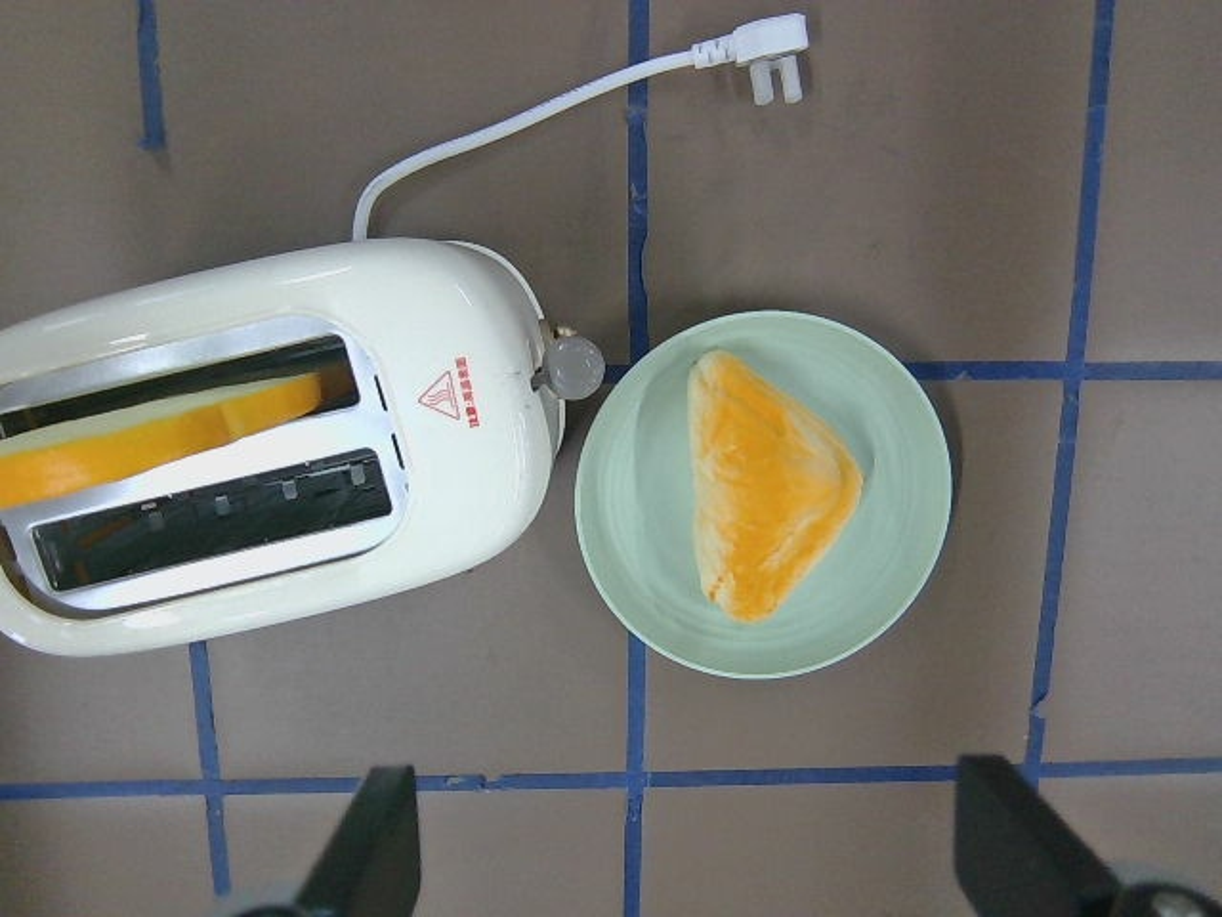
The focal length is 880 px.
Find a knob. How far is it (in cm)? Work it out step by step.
Location: (575, 373)
Opposite edges: (545, 353), (600, 383)
Apparent size = √((600 - 545)² + (383 - 353)²) = 63 px
True size ≈ 2.4 cm
Distance = focal length · true size / apparent size = 880 · 2.4 / 63 = 33.5 cm
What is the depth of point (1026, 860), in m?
0.120
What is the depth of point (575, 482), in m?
0.460
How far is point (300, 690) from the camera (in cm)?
50.0
